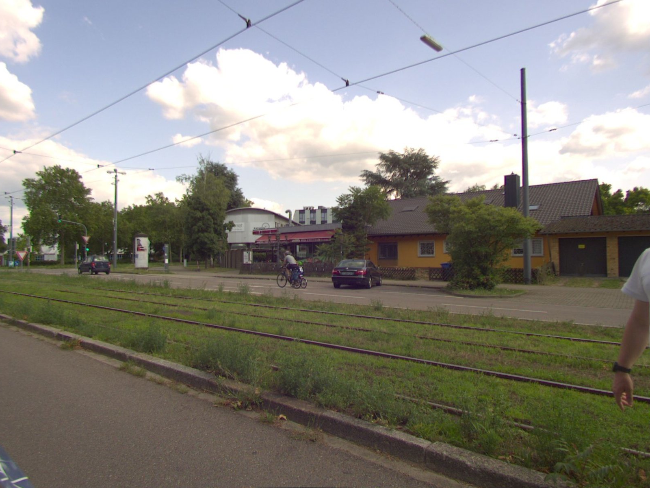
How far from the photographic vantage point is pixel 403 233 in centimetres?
3348

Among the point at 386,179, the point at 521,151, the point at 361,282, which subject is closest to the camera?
the point at 361,282

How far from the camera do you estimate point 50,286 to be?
21.3m

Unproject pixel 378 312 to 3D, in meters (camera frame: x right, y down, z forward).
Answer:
(1.35, 1.70, 10.35)

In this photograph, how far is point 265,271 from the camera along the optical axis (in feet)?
111

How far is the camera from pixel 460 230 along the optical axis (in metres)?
17.6

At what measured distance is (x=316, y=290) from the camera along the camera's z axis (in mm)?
19633

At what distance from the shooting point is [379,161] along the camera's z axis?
66.8 meters

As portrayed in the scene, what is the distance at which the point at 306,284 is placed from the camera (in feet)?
61.7

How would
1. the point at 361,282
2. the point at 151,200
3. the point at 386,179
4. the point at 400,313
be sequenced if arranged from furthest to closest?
the point at 151,200 > the point at 386,179 > the point at 361,282 > the point at 400,313

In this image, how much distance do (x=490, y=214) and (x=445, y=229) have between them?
235 centimetres

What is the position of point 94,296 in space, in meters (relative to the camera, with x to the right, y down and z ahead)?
(-9.01, 1.99, 15.53)

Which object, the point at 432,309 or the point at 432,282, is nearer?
the point at 432,309

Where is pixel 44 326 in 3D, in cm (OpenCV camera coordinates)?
(-539, 154, 758)

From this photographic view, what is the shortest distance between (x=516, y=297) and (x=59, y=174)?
8012 centimetres

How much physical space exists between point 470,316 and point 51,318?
8836 millimetres

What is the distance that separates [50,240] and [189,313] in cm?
7503

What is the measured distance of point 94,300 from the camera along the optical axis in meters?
13.9

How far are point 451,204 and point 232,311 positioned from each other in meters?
13.0

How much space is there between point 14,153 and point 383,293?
15.6 m

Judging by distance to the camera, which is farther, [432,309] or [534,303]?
[534,303]

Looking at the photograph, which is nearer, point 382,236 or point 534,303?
point 534,303

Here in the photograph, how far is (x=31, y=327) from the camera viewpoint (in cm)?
753
